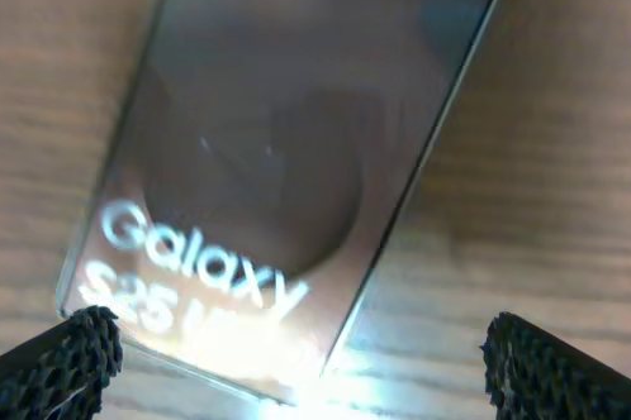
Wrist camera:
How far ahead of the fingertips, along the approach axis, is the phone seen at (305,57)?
4.4 cm forward.
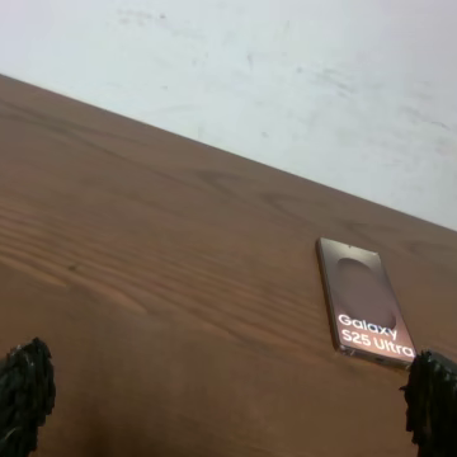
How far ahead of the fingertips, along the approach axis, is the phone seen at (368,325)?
22.4 cm forward.
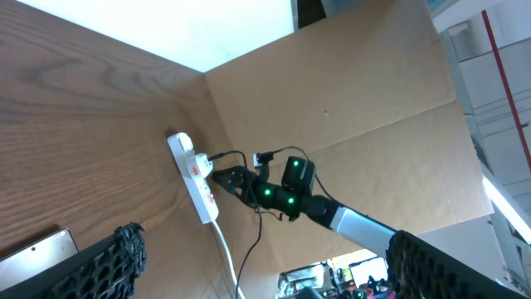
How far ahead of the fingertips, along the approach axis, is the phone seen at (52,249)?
12.4 cm forward.
